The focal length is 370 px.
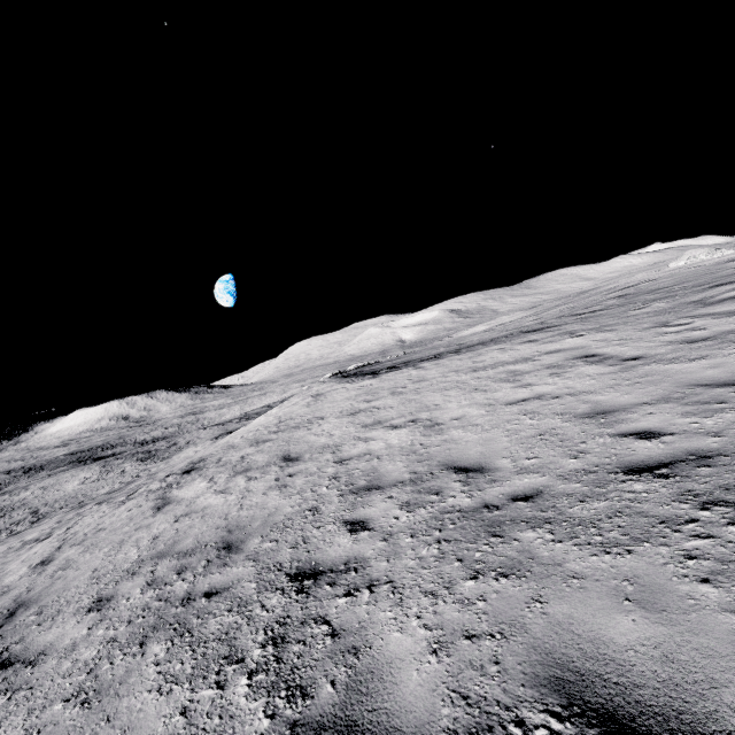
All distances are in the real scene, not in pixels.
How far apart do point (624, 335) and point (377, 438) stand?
738cm

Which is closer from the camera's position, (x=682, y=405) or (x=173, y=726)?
(x=173, y=726)

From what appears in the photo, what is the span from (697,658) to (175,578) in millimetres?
6104

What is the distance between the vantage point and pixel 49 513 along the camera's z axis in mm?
35188

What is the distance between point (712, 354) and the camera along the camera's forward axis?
6836mm

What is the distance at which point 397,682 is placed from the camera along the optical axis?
2572 millimetres

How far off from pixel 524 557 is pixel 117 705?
3.90 meters

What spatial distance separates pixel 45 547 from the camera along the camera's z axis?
11188mm

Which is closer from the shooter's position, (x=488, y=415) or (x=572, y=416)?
(x=572, y=416)

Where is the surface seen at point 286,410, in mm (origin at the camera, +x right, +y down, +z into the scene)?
(-4396, 2338, 19953)

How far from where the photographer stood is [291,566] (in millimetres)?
4770

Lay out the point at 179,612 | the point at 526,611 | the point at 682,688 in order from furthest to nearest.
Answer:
the point at 179,612 → the point at 526,611 → the point at 682,688

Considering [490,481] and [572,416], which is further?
[572,416]

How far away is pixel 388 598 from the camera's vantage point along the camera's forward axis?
348cm

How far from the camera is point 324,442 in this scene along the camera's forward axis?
10648 millimetres

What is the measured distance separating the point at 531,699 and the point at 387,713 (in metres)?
0.91

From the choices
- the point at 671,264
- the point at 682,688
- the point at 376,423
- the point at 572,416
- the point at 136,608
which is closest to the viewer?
the point at 682,688

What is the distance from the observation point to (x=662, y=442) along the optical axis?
15.2ft

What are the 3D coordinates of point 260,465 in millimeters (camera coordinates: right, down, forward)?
(-3139, 2870, 10742)

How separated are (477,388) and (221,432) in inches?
2104

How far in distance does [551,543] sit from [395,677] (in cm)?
180

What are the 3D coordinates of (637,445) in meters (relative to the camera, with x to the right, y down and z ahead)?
(3.51, 1.01, 4.77)

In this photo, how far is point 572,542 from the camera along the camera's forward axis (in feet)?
10.9
